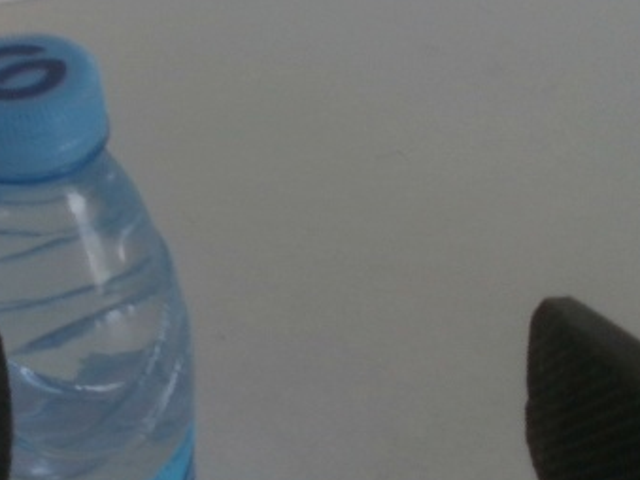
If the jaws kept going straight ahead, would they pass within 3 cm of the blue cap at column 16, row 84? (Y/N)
N
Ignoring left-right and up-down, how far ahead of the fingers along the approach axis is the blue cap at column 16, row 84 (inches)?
2.0
